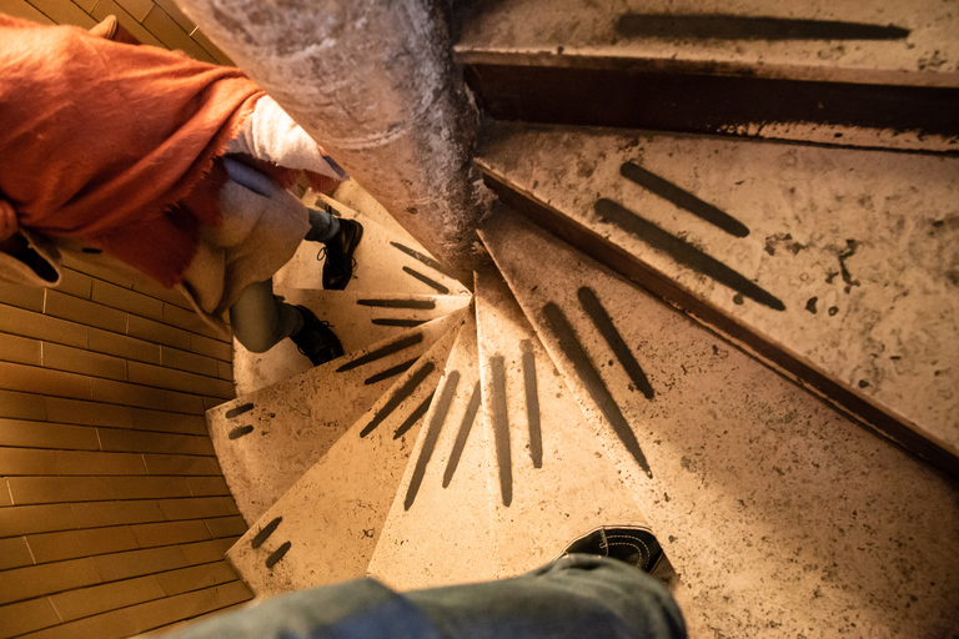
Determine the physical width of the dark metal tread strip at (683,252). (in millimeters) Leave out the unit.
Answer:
21
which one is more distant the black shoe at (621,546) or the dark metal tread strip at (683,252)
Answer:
black shoe
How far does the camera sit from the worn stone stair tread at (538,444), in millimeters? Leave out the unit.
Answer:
707
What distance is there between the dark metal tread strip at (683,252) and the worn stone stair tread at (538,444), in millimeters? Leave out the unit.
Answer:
306
